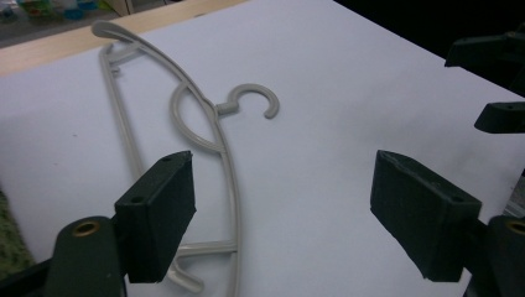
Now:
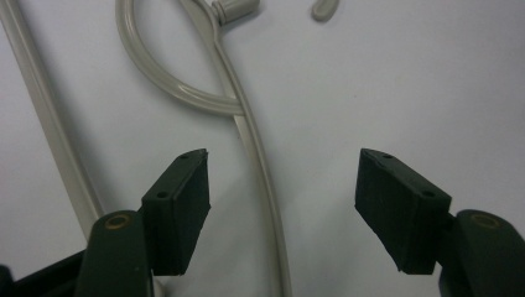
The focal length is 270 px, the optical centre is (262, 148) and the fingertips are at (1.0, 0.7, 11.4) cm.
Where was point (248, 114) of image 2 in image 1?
[228, 153]
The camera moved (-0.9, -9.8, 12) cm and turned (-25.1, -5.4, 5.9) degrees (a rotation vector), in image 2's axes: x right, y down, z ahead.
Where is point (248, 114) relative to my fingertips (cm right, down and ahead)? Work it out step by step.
In image 1: (228, 153)
Lens distortion: small
Without the rotation = (228, 153) rotated by (25.1, 5.4, -5.9) degrees = (246, 31)
Shift in y = 31 - 114 = -83 px
Pixels from centre = 31 - 148 = -117 px
Depth = (focal length * move down - pixels from centre * move ahead) / shift = (270 * (-9.8) - (-117) * 12) / (-83) = (-2646 - (-1404)) / (-83) = -1242 / (-83) = 15.0 cm
Right of the camera = (x - centre x) * depth / focal length = (248 - 262) * 15.0 / 270 = -0.8 cm
Down from the camera = (y - centre y) * depth / focal length = (114 - 148) * 15.0 / 270 = -1.9 cm
From the fingertips = (right, down, depth) - fingertips = (-0.8, -1.9, 15.0) - (1.0, 0.7, 11.4) = (-1.8, -2.6, 3.6) cm
Between the fingers? no
